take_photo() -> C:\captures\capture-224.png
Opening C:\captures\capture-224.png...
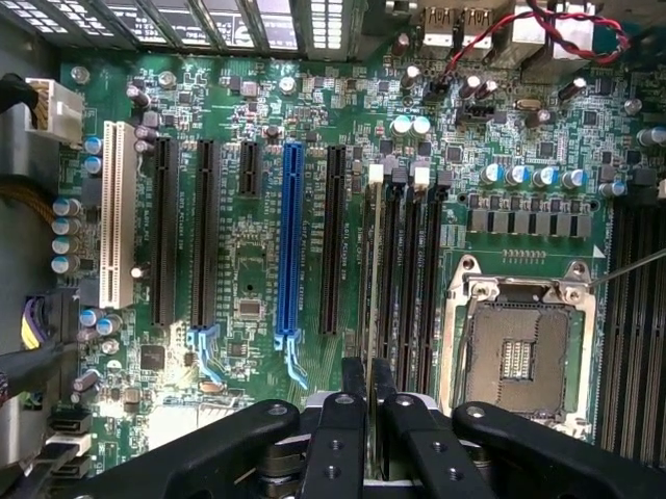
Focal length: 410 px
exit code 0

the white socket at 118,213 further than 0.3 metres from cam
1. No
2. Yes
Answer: 1. No
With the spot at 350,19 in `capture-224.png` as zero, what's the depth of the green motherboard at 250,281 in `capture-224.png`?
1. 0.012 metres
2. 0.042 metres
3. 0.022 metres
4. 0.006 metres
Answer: 2. 0.042 metres
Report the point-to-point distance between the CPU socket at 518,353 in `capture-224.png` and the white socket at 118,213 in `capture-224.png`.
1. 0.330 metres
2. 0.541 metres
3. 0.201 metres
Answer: 3. 0.201 metres
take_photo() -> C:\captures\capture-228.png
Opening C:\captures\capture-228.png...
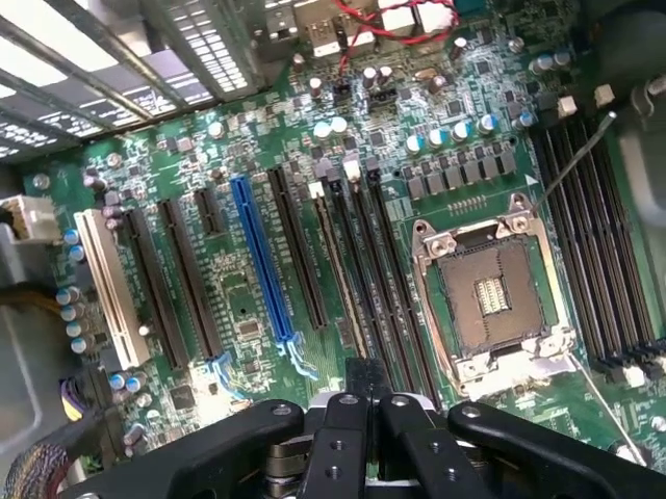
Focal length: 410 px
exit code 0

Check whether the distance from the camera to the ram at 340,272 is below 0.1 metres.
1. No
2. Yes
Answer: 1. No
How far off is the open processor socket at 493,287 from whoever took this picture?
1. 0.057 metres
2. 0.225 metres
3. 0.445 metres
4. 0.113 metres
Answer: 2. 0.225 metres
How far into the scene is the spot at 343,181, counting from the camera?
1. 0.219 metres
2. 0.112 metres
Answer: 1. 0.219 metres
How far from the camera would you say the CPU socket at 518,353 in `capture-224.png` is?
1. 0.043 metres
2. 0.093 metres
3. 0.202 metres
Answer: 3. 0.202 metres
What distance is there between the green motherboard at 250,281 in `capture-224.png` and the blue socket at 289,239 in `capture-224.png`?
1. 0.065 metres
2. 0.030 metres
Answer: 2. 0.030 metres
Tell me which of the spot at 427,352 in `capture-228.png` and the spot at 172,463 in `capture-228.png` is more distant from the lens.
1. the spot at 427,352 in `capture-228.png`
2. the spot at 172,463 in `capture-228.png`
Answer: 1. the spot at 427,352 in `capture-228.png`
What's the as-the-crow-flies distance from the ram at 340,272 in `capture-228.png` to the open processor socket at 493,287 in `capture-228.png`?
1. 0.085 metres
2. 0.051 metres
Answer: 1. 0.085 metres
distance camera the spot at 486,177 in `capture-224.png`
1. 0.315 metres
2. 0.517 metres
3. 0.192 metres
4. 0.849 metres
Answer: 3. 0.192 metres
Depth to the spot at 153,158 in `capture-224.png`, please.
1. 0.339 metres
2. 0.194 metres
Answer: 2. 0.194 metres
